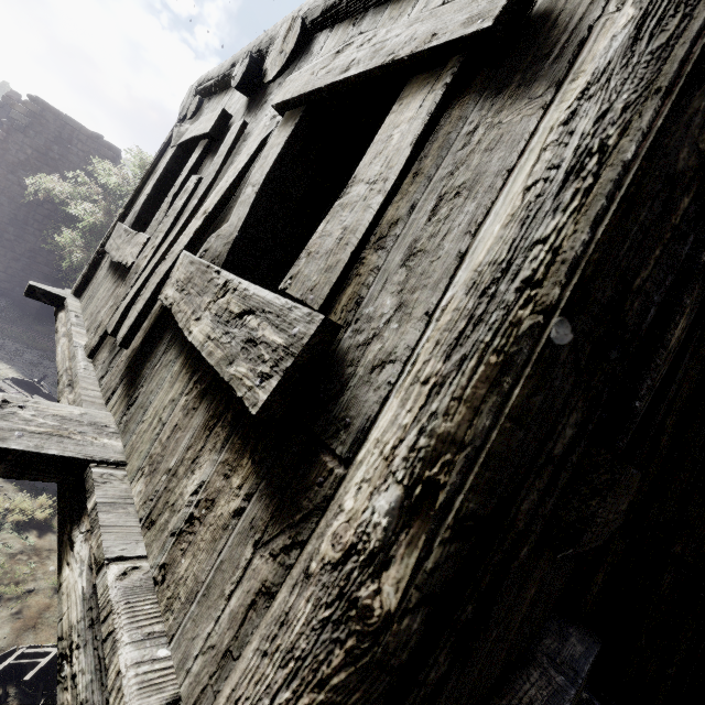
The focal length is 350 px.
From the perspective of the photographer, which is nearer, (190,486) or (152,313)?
(190,486)

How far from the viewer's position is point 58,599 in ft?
3.77

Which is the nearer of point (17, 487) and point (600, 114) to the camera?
point (600, 114)

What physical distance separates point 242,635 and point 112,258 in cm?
332

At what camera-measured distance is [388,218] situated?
1043mm

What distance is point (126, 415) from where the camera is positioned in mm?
1749

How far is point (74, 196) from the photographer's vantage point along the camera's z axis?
15836 millimetres

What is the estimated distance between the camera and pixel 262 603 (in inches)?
31.4

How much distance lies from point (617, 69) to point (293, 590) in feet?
4.14

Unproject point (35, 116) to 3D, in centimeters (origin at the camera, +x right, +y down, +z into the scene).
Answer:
(-1641, -1224, 1827)

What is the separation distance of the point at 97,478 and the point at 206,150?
8.29 feet

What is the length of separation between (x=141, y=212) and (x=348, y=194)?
311 cm

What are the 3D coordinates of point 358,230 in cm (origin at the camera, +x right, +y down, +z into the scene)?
(2, -36, 105)

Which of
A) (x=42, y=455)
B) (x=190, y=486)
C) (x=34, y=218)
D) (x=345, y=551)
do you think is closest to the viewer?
(x=345, y=551)

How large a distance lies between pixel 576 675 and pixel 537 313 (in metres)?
1.89

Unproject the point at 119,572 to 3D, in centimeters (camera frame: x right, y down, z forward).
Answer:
(-70, 66, 107)

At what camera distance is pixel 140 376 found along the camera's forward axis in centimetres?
183

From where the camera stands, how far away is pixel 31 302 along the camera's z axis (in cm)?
2019

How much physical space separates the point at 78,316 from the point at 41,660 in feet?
16.0

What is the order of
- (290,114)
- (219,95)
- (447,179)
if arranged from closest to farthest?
(447,179) → (290,114) → (219,95)

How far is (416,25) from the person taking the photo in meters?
1.22

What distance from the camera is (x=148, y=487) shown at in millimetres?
1349

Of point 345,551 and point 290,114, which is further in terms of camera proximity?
point 290,114
